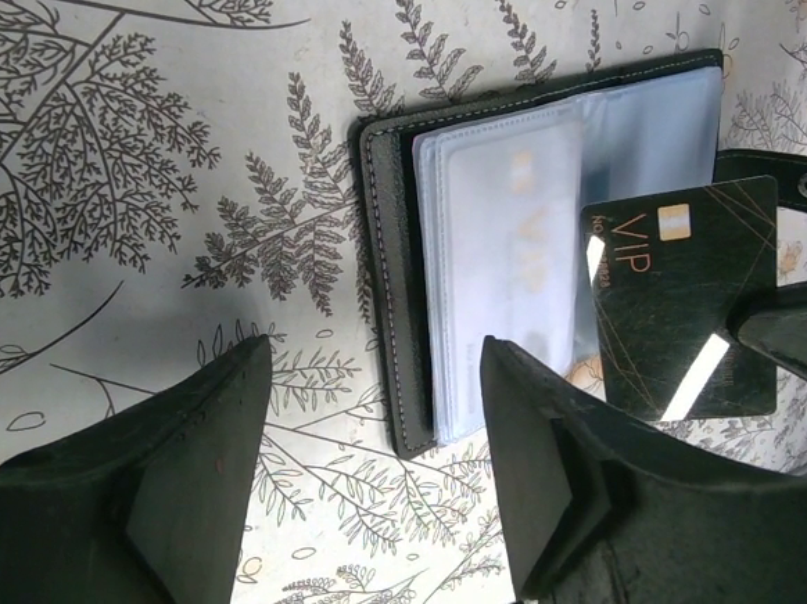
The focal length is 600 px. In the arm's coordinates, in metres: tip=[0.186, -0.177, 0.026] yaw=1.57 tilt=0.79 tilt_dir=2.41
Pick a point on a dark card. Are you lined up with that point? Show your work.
Dark card: pixel (688, 258)
Going straight down, the gripper lands at: (341, 329)
Gap right in the picture ~ 0.101 m
Gap up in the picture ~ 0.013 m
Picture right, in the arm's axes = (cos(yaw), sin(yaw)) = (cos(1.57), sin(1.57)) = (0.001, 1.000)
Picture up, in the arm's axes = (-sin(yaw), cos(yaw)) = (-1.000, 0.001)
Move = gap right * picture right + gap up * picture up = 0.101 * (0.001, 1.000) + 0.013 * (-1.000, 0.001) = (-0.013, 0.101) m
New position = tip + move = (0.186, -0.177) + (-0.013, 0.101) = (0.173, -0.076) m
Distance to move = sqrt((-0.013)**2 + 0.101**2) = 0.102 m
Lined up (within 0.02 m)? 0.102 >= 0.02, so no
